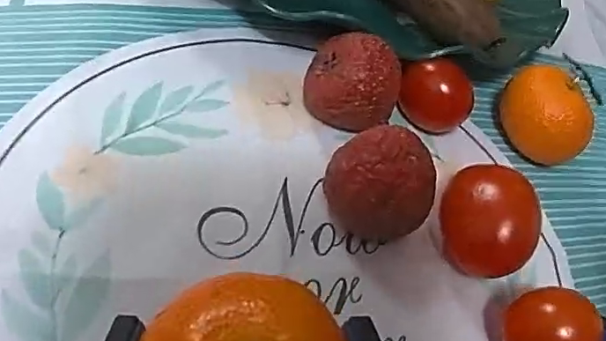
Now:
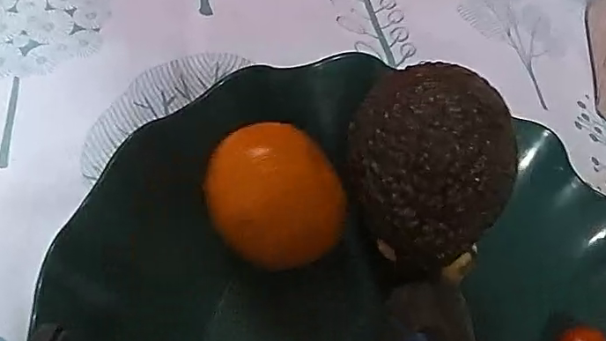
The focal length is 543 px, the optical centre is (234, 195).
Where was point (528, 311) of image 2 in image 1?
out of view
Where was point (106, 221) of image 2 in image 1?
out of view
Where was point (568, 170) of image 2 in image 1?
out of view
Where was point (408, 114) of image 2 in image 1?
out of view
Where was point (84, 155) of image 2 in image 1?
out of view
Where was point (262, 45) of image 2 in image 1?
out of view
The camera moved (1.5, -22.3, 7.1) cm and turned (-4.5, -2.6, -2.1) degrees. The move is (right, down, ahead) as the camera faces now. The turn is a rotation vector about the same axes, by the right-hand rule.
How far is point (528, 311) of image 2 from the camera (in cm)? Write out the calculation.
In image 1: out of view, so can't triangulate
Estimated depth ≈ 18.8 cm
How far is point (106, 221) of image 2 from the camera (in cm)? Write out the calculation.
In image 1: out of view, so can't triangulate
Estimated depth ≈ 16.1 cm
